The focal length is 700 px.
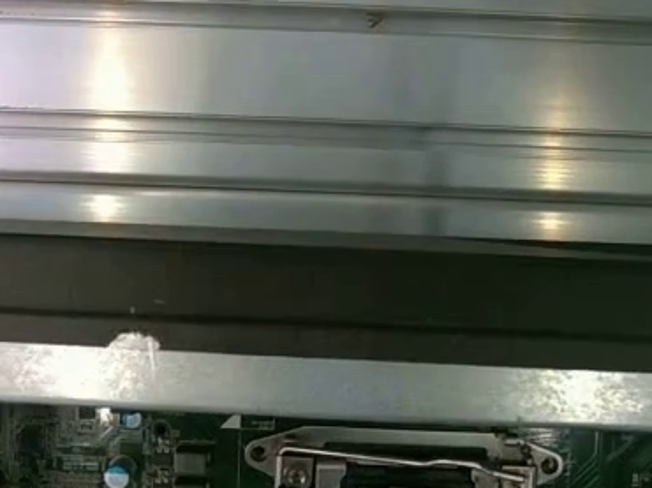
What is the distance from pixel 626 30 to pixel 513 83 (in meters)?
0.044

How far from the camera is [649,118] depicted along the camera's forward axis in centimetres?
25.4

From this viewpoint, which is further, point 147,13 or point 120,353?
point 147,13

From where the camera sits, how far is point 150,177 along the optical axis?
246 mm

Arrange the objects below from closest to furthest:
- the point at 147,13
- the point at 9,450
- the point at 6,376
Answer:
the point at 6,376
the point at 9,450
the point at 147,13

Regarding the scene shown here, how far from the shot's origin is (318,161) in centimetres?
25.1

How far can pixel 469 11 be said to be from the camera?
0.820 feet

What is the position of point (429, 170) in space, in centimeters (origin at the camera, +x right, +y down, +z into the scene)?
(3.6, -2.6, 25.3)

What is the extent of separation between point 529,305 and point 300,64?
0.617ft

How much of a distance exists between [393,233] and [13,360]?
19.0 cm

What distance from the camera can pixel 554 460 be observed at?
0.233m

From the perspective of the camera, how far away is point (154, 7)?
0.800ft

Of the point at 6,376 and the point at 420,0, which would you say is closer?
the point at 6,376

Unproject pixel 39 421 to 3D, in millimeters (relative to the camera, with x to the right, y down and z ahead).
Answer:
(-95, 59, 224)

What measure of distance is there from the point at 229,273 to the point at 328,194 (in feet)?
0.587

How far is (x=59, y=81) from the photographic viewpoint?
241mm

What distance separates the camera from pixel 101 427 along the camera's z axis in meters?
0.224

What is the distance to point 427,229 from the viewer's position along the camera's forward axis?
0.255 metres

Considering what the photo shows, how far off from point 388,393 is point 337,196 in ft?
0.586

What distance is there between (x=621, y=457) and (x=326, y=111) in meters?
0.153

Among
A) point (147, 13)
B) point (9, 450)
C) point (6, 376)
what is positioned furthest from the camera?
point (147, 13)

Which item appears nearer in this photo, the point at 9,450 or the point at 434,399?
the point at 434,399

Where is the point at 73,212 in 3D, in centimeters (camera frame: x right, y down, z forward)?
(-9.1, -1.1, 24.5)
